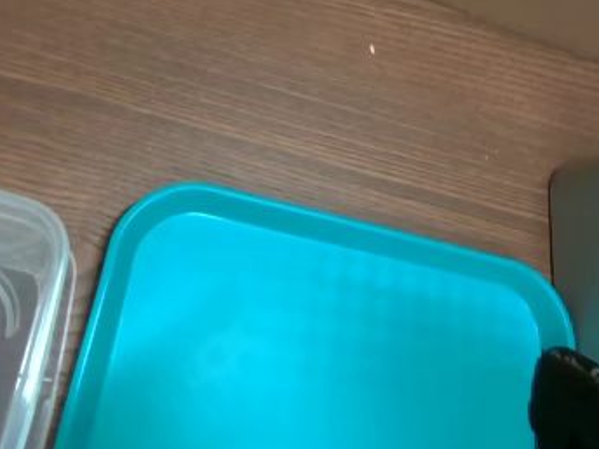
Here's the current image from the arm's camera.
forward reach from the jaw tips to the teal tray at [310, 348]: 7.1 inches.
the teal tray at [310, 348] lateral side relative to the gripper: Right.
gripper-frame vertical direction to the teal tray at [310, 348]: Down.
